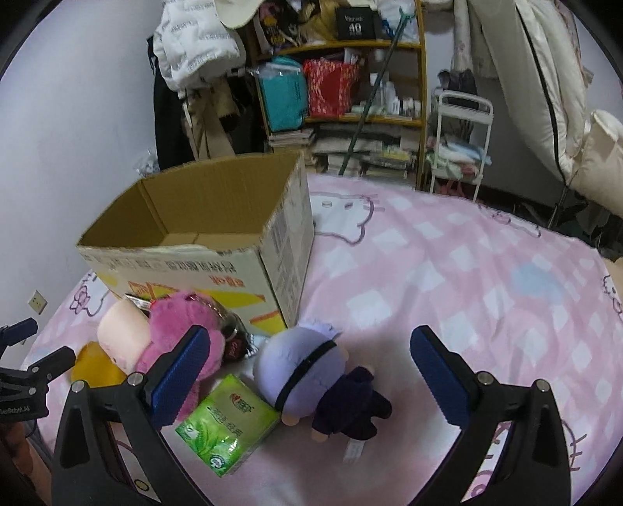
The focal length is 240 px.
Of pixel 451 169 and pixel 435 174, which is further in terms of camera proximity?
pixel 435 174

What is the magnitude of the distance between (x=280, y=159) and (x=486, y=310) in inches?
10.42

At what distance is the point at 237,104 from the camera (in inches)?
37.09

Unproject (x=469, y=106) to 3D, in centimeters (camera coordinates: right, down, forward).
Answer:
(50.2, -47.8, 51.7)

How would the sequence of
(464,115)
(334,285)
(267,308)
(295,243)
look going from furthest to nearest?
(464,115) > (334,285) > (295,243) > (267,308)

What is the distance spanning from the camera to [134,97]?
74.5cm

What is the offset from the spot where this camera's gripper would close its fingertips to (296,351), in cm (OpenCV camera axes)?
(-1.1, 2.7, 2.5)

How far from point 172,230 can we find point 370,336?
318mm

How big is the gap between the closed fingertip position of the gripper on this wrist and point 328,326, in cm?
7.9

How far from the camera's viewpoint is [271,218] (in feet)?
0.48

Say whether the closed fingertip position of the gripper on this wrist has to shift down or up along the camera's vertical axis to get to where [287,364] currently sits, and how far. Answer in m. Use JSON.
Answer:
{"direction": "down", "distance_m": 0.034}

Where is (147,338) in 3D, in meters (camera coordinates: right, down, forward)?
(-0.134, 0.066, 0.157)

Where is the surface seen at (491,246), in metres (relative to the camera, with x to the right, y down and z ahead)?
(0.246, -0.016, 0.258)

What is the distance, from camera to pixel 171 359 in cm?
7.3

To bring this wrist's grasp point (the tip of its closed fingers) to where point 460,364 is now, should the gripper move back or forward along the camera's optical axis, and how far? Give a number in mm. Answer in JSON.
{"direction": "back", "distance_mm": 61}

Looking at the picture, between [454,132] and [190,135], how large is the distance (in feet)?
3.79

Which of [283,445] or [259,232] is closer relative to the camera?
[283,445]

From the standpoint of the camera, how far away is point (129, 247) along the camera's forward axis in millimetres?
262

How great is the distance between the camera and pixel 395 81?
0.82 metres

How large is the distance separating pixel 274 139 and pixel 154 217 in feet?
2.66

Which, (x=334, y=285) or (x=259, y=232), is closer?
(x=334, y=285)

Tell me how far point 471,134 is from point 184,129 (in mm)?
1248

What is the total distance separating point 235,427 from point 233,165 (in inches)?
9.82

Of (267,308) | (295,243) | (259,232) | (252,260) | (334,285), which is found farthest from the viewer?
(259,232)

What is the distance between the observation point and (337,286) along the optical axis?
0.811 ft

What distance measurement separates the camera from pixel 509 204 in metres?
0.97

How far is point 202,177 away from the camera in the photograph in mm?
256
